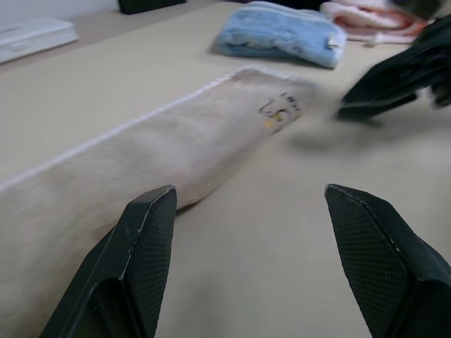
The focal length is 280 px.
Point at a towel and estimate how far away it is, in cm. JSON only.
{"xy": [263, 29], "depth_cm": 36.6}
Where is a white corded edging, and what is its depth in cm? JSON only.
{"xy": [46, 165], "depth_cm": 20.8}
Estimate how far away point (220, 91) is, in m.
0.297
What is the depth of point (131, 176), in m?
0.195
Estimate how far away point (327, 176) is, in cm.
19.9
